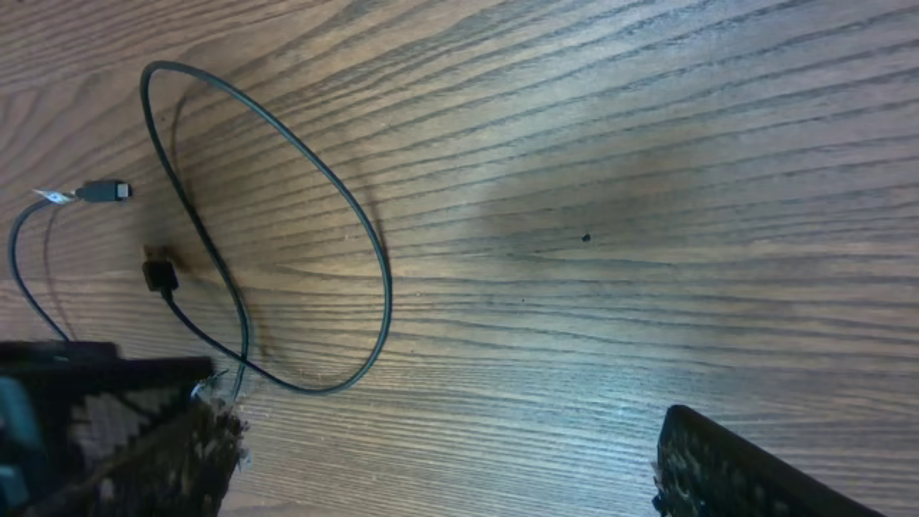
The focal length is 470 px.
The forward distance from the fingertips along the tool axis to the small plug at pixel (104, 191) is 20.2 centimeters.
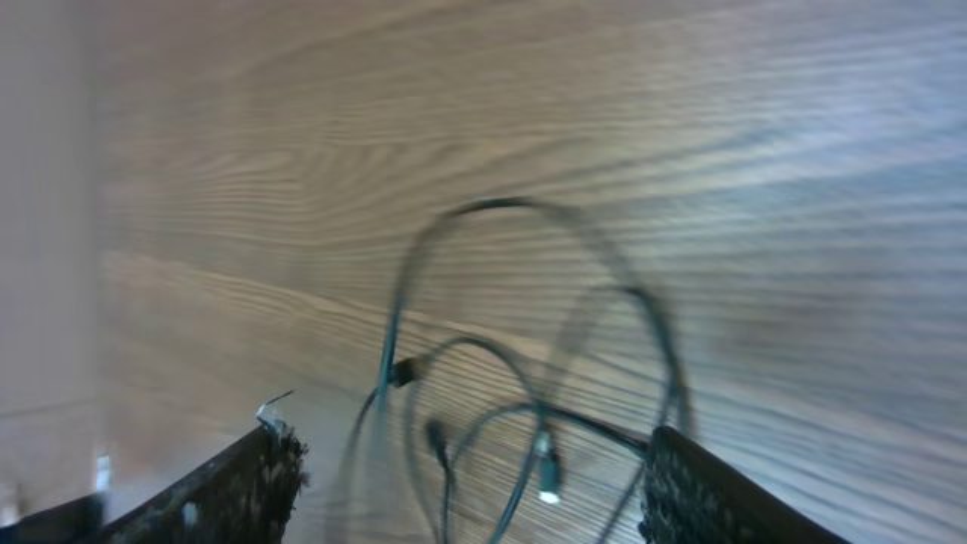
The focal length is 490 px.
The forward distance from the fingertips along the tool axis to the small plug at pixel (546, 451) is 15.2 centimeters.
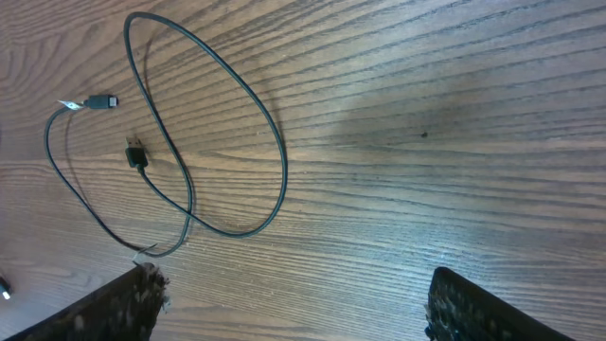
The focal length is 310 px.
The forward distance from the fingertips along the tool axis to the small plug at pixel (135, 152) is 18.9 centimeters.
